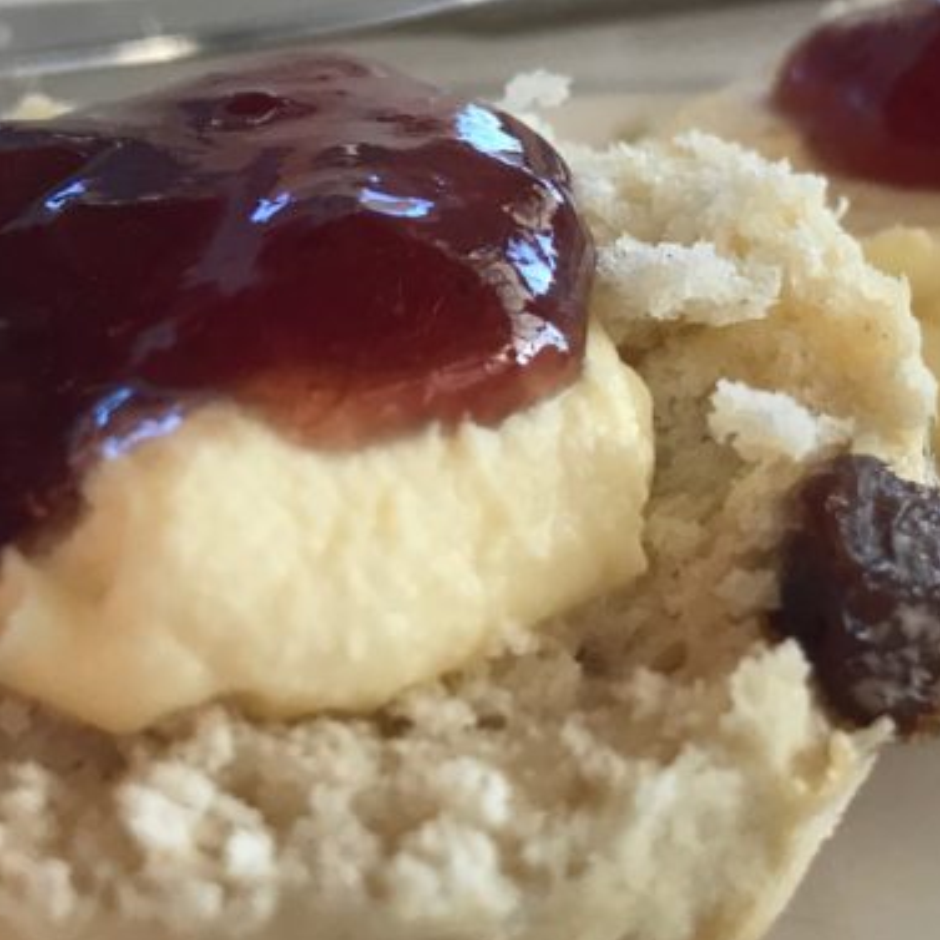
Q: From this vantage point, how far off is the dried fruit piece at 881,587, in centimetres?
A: That's 13.4 cm.
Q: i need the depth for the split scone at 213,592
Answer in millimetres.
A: Roughly 127 mm from the viewpoint.
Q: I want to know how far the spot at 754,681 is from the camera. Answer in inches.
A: That's 5.2 in.
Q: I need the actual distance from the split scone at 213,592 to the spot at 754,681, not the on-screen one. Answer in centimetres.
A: Around 2.2 cm, point to point.
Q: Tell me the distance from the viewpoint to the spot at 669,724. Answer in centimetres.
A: The depth is 13.3 cm.
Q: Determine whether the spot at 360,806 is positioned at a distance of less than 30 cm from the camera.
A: Yep
